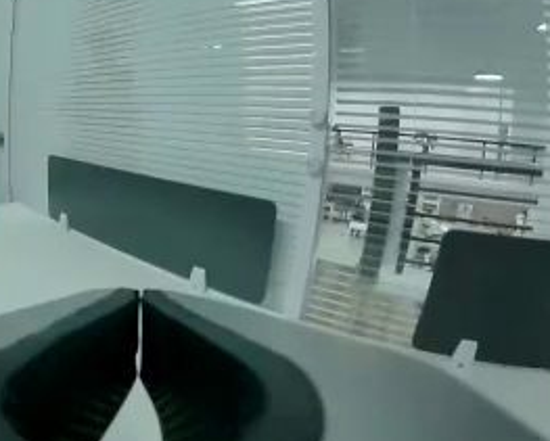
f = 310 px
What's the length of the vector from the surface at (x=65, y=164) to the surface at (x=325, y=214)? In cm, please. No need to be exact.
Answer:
78 centimeters
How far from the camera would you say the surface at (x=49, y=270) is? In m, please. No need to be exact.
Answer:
0.68 meters
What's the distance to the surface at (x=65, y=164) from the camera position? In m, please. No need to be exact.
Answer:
0.84 meters
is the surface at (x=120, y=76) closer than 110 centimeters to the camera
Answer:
Yes
